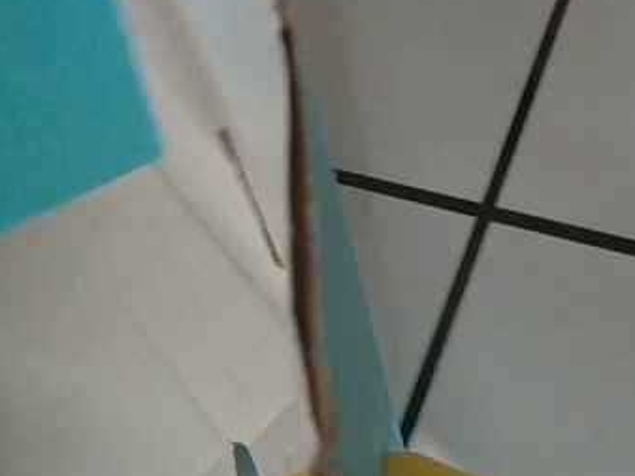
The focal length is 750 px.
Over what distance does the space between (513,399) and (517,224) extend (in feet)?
0.138

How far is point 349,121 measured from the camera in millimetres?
206

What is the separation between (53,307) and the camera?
21.2cm

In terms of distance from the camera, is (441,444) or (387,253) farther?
(387,253)

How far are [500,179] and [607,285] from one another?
0.123 feet

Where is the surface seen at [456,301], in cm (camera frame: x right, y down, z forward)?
(3.3, 1.5, 17.4)

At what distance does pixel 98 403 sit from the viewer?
194mm

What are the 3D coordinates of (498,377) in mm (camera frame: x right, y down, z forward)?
(40, 31, 164)

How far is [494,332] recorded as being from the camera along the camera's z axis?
0.553 ft

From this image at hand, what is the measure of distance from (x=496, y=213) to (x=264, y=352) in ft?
0.218

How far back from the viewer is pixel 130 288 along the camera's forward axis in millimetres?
206

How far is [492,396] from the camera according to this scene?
0.163 m

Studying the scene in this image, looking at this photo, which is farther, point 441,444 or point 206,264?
point 206,264

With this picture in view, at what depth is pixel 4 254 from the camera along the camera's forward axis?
22.5 centimetres

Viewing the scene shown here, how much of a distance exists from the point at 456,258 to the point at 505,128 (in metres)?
0.038

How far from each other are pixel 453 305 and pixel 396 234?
24mm

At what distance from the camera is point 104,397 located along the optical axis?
0.637 feet

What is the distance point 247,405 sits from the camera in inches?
7.11

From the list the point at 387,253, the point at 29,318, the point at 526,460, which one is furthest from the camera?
the point at 29,318

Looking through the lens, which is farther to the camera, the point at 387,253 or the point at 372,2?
the point at 372,2

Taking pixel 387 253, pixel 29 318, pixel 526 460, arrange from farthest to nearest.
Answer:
pixel 29 318 > pixel 387 253 > pixel 526 460

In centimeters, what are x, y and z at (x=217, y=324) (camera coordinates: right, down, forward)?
(-2.5, 2.2, 19.2)

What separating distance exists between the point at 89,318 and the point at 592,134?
0.141 m
